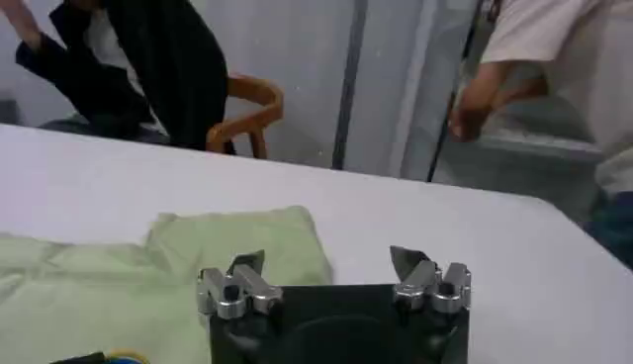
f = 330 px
Operator: Tell me how far into the scene the shirt seen at x=237, y=246 sits, measured from the camera. Use a full sentence.
Robot: From where the picture was taken, the shirt seen at x=237, y=246 is about 338mm away.
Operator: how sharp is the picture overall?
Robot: it's fairly soft and a bit blurry, especially around the people in the background.
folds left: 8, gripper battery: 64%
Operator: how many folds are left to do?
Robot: there are 8 folds left.
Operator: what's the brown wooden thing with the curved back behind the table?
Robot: it looks like a wooden chair.
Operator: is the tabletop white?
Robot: yes, it's white
Operator: Camera-to-spot at x=171, y=278 range? Tell me briefly.
Robot: From the lens, the spot at x=171, y=278 is about 288mm away.
Operator: What's the z-distance of the spot at x=432, y=38 from the camera? Tell me briefly.
Robot: The spot at x=432, y=38 appears at a camera distance of 1303mm.
